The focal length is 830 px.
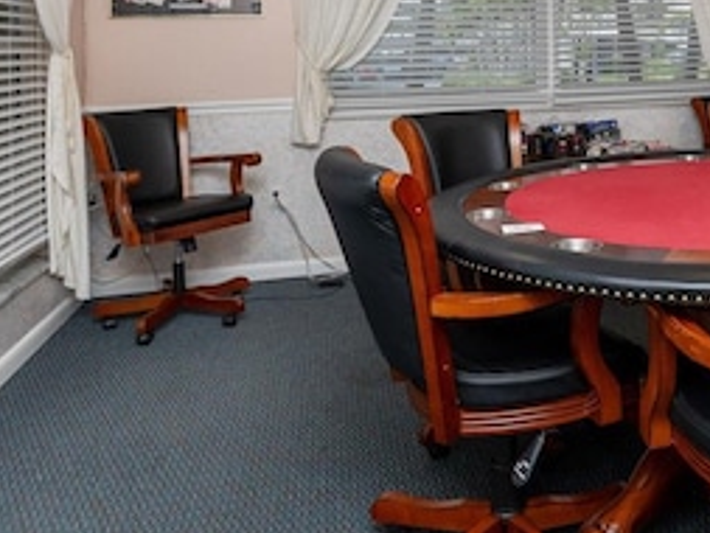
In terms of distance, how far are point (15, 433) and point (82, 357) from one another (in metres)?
0.72

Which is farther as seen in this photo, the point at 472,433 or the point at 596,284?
the point at 472,433

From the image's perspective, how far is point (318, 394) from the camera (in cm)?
315

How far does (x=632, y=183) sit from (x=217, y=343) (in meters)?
2.06

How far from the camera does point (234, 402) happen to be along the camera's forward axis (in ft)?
10.4

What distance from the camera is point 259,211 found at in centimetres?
472

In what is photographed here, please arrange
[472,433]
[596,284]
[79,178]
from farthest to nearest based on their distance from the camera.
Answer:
[79,178] → [472,433] → [596,284]

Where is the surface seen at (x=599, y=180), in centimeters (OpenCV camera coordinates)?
(76, -27, 248)

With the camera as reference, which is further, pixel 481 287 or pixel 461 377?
pixel 481 287

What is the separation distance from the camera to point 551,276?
152 cm

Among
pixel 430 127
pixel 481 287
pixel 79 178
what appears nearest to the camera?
pixel 481 287

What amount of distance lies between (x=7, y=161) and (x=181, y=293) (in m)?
0.95

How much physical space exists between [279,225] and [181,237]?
0.83 metres

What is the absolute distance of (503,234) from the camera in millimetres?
1844

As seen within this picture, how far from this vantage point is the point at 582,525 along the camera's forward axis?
1961 millimetres

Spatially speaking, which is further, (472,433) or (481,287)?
(481,287)

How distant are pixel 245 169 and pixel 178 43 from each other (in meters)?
0.73

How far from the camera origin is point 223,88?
4.60 metres

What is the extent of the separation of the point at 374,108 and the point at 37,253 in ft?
5.76

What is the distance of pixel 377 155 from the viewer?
15.3 feet

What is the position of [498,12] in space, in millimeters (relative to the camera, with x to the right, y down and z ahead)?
(816, -1456, 4581)

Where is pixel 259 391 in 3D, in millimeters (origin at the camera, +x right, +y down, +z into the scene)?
(-310, 442, 3238)

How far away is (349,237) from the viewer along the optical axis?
70.9 inches
